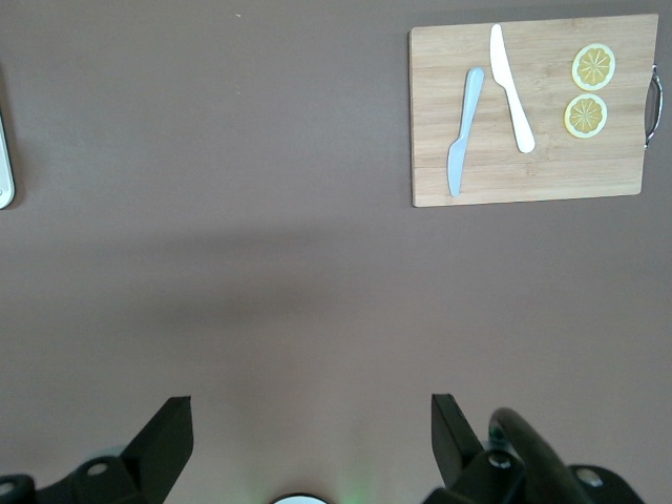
Question: Say the depth of point (342, 255).
Answer: 23.8 in

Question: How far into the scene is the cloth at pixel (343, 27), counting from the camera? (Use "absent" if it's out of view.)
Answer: absent

Question: Let me check the distance from point (298, 159) to point (183, 190).
Answer: 6.8 in

Question: Locate the board and estimate the distance from the camera (inches). (Use "absent" if it's out of view.)
Answer: (530, 158), 22.4 in

